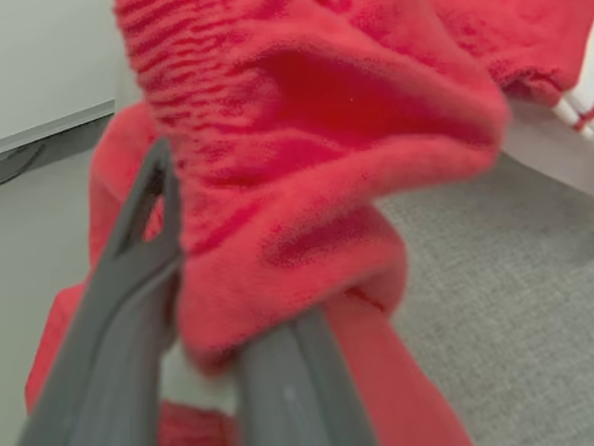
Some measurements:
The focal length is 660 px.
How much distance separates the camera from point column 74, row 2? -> 70.4cm
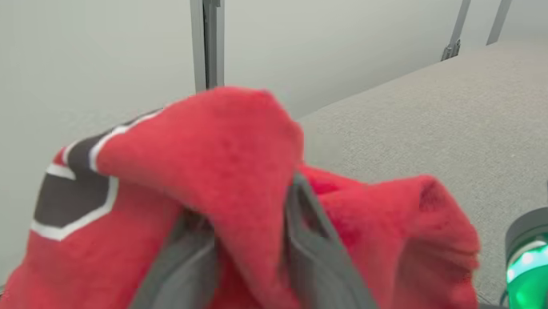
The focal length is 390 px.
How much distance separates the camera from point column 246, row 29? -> 79.6cm
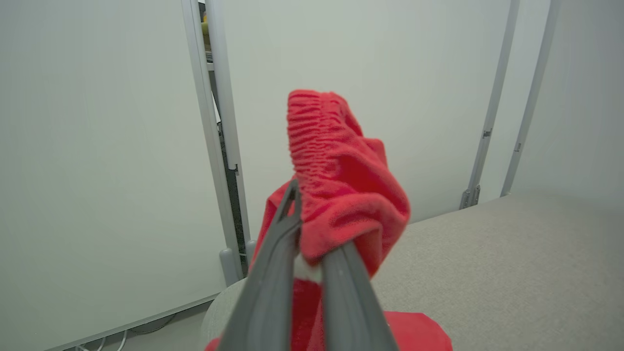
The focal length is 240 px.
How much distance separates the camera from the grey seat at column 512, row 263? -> 45.2cm
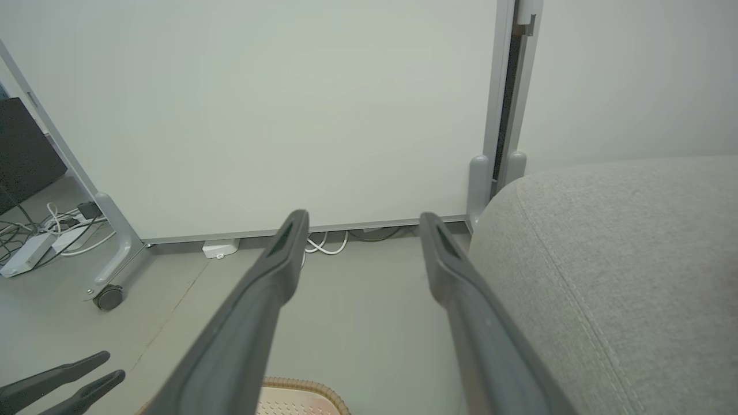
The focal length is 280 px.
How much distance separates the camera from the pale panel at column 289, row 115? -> 58.4cm
